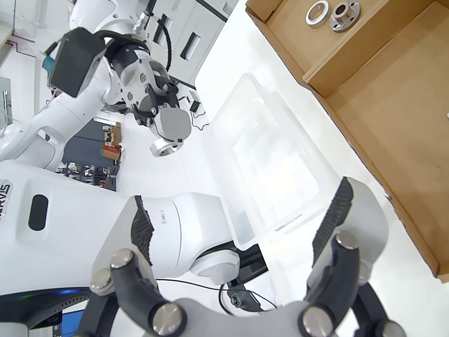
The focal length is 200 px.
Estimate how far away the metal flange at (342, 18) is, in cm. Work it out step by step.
Physical span ≈ 5.9 cm
Edge pixels: (332, 30), (356, 2)
Apparent span = √((356 − 332)² + (30 − 2)²) = 37 px
Distance from the camera = focal length × physical span ÷ apparent span = 200 × 5.9 ÷ 37 = 31.9 cm
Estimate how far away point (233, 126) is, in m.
0.503
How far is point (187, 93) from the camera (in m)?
2.281
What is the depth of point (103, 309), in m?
0.069
